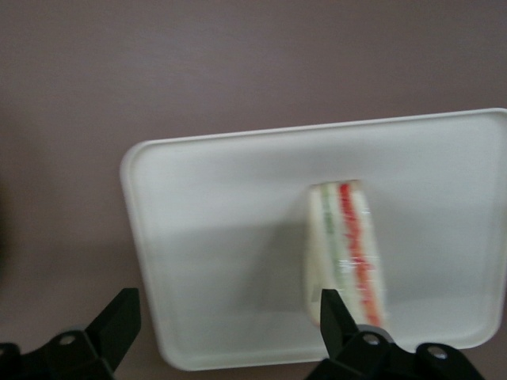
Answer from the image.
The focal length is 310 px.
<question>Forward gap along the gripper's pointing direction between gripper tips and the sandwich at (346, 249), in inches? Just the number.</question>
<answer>3.3</answer>
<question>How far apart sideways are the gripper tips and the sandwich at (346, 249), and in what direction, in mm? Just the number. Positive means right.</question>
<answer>+86</answer>
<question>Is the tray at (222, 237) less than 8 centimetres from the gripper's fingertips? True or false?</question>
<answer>false</answer>
